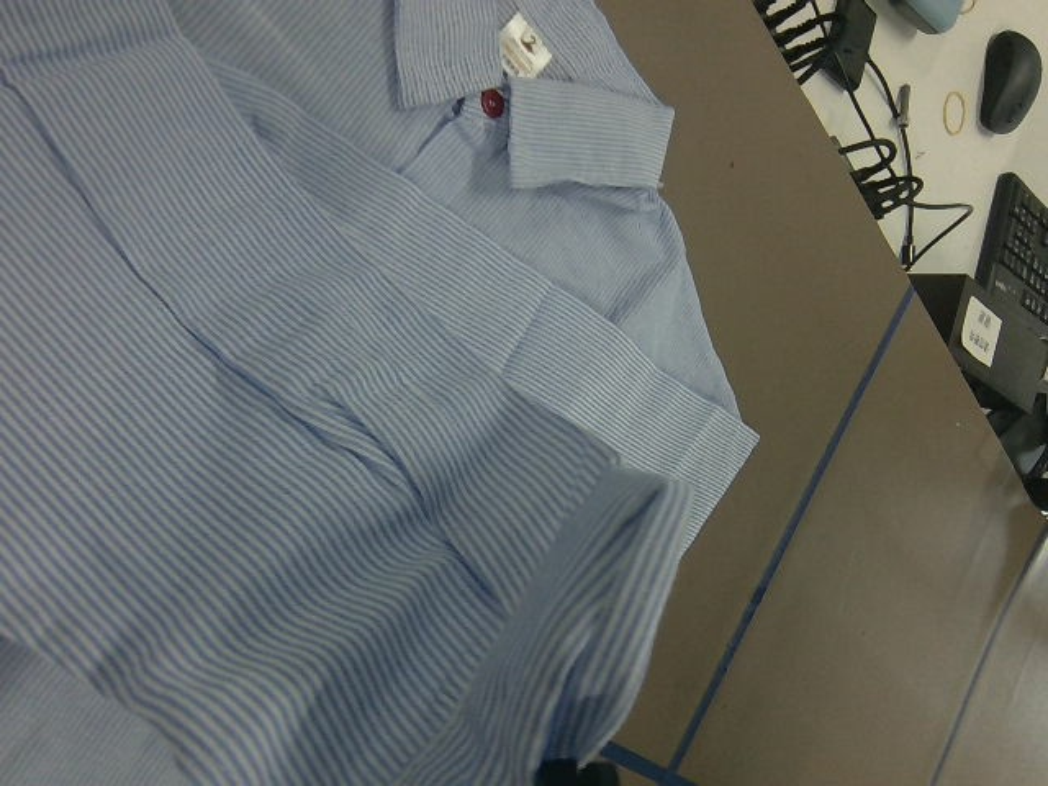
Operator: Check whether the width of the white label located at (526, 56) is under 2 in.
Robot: Yep
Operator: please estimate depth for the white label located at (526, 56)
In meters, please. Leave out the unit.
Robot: 0.348
